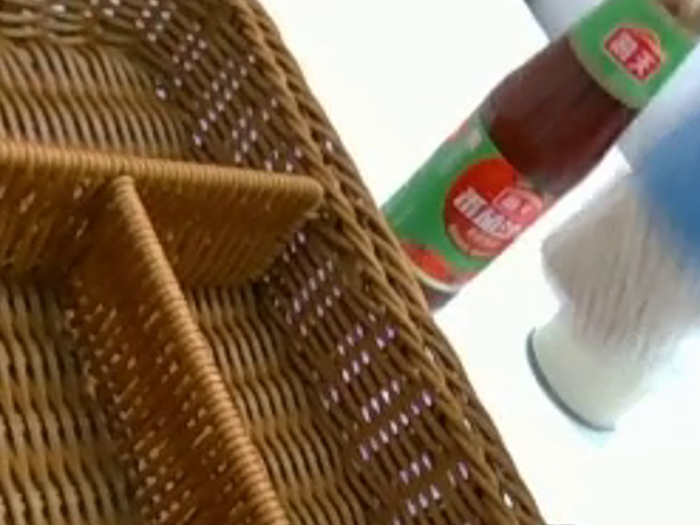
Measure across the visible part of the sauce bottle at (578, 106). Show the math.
Physical size ≈ 4.4 cm
Endpoints: (531, 60), (614, 142)
Size in pixels = √((614 - 531)² + (142 - 60)²) = 117 px
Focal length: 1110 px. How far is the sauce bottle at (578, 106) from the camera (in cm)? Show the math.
Distance from the camera = focal length · physical size / size in pixels = 1110 · 4.4 / 117 = 41.7 cm
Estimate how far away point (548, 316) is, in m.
0.557
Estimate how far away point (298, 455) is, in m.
0.377
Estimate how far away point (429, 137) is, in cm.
59.0
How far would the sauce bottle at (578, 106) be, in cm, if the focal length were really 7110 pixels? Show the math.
Distance from the camera = focal length · physical size / size in pixels = 7110 · 4.4 / 117 = 267.4 cm
